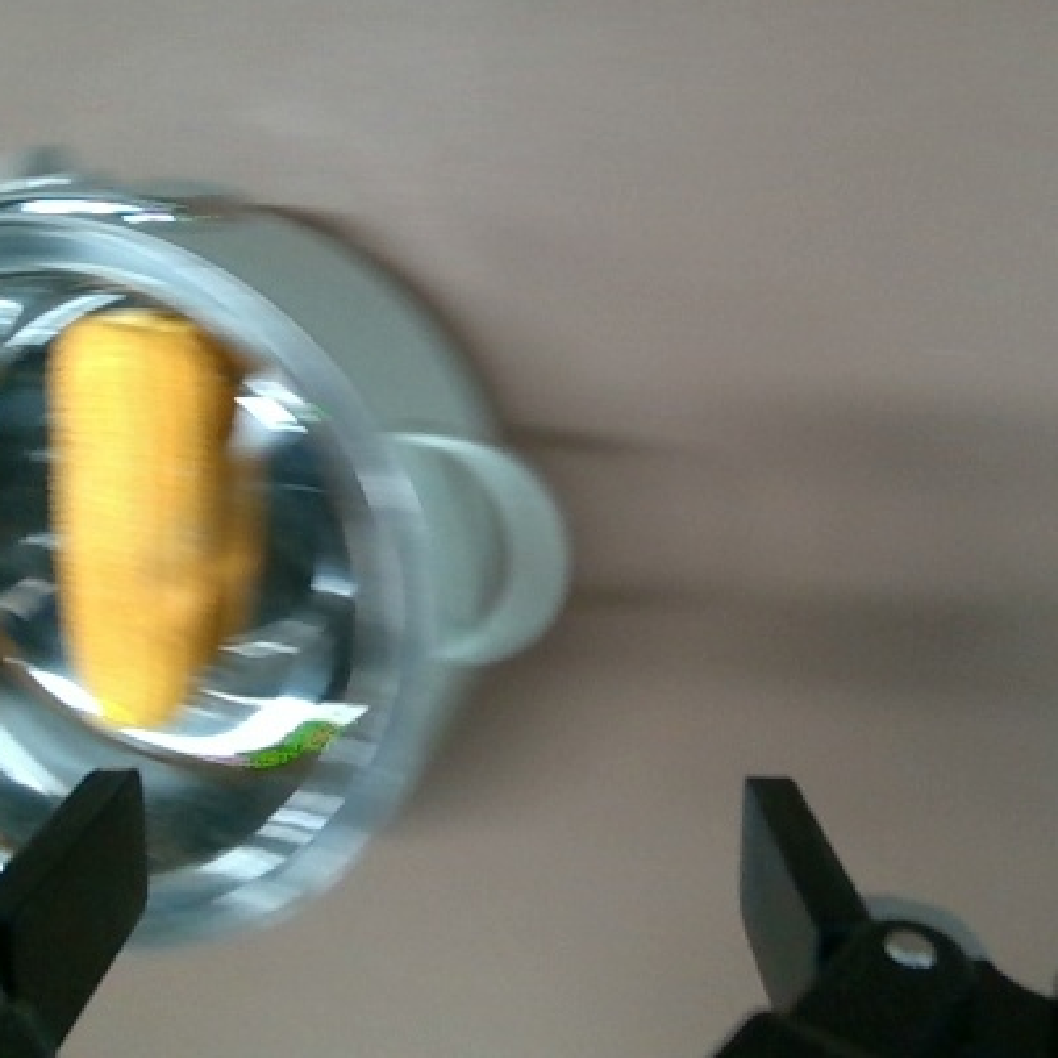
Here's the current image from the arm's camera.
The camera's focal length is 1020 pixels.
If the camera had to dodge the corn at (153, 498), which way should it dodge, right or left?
Right.
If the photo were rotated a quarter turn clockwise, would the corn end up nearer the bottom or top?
Top.
